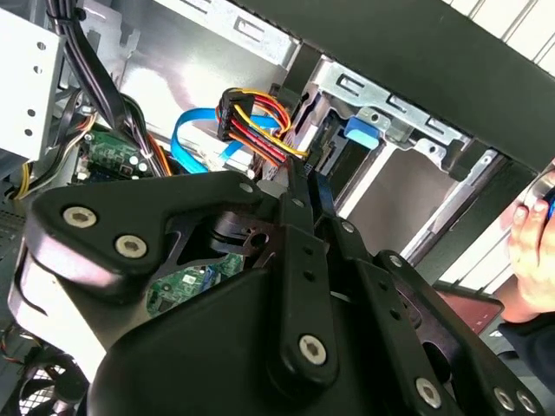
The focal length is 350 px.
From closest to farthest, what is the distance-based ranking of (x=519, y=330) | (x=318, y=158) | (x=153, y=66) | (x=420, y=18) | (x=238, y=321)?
(x=238, y=321)
(x=420, y=18)
(x=318, y=158)
(x=153, y=66)
(x=519, y=330)

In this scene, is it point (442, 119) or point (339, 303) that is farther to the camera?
point (442, 119)

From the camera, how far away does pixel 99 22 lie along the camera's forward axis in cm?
22.3

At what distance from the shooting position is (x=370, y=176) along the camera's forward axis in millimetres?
183

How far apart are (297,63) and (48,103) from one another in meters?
0.110

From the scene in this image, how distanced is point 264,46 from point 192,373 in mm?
119

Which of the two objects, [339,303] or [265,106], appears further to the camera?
[265,106]

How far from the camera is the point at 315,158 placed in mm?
182

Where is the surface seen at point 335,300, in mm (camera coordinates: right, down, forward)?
(16, 27, 96)

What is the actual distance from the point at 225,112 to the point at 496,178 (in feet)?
0.442

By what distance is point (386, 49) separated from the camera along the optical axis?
0.438ft

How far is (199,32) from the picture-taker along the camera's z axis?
28.2cm

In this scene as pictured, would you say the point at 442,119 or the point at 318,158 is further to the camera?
the point at 318,158

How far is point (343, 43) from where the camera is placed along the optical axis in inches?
5.20

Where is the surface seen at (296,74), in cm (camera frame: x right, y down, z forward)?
(0.8, -5.4, 14.1)

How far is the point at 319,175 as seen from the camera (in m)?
0.159

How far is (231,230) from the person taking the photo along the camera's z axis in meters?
0.116

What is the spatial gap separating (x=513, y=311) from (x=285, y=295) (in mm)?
587

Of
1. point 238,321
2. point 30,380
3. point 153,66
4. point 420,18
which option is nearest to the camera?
point 238,321

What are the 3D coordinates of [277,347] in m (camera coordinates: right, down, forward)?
(0.000, 0.028, 0.066)

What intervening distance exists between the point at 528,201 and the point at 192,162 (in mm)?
383

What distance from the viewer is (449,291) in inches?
17.16

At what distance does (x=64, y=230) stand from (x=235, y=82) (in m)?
0.262
